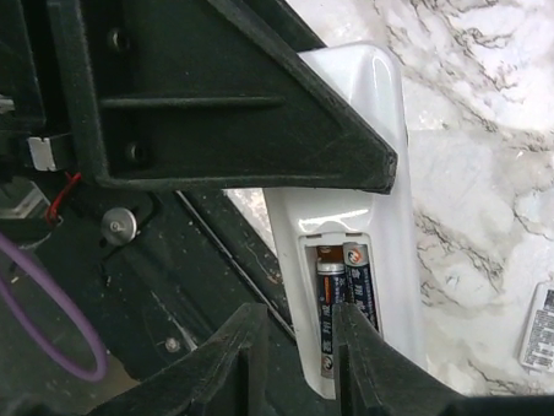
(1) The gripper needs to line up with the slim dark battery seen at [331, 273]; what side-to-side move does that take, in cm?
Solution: Approximately 1.0 centimetres to the right.
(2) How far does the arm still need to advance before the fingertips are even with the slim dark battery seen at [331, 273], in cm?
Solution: The slim dark battery seen at [331, 273] is 2.0 centimetres ahead.
